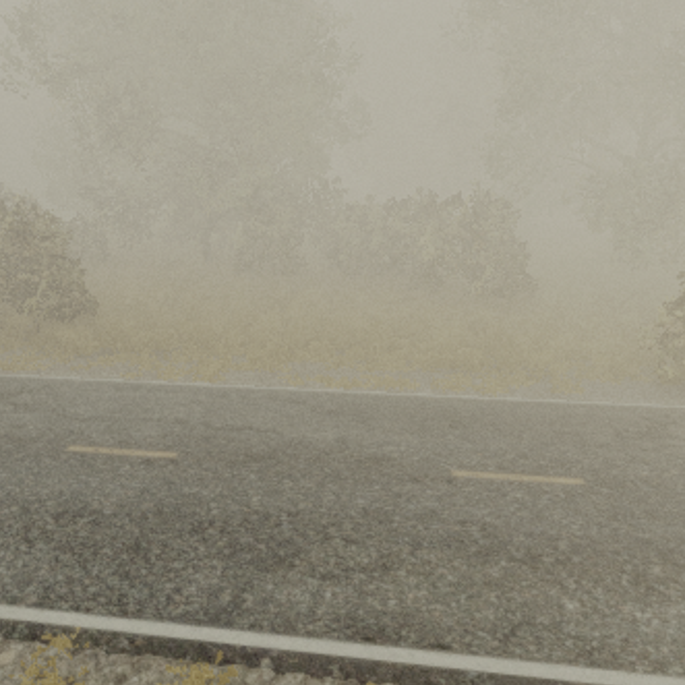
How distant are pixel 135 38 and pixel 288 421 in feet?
67.7

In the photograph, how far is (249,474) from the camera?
9241 mm

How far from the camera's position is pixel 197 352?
1590 cm

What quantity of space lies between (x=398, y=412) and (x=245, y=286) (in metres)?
12.3

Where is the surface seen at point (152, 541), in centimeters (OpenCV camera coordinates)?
(-230, 239, 760)

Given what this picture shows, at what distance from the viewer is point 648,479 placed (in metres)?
9.54

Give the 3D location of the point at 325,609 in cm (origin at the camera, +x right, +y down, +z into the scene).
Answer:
(-19, 275, 662)

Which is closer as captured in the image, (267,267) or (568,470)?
(568,470)

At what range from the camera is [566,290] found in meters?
22.6

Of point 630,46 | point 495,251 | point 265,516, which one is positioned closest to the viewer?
point 265,516

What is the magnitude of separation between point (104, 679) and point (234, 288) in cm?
1891

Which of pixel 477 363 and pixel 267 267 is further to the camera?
pixel 267 267

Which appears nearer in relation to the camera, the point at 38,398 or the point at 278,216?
the point at 38,398

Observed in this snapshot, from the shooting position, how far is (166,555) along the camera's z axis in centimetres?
734

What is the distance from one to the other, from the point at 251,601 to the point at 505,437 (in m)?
5.58

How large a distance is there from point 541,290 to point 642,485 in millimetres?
14328

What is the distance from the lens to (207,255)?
28.0 m

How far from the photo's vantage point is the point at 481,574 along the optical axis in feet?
23.9

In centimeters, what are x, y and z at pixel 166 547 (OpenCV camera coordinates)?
(-210, 243, 749)

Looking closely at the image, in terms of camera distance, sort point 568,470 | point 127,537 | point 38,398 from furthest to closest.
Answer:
point 38,398 → point 568,470 → point 127,537

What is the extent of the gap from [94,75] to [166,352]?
15166mm

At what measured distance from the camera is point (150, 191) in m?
29.0

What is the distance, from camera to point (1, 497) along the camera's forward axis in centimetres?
838
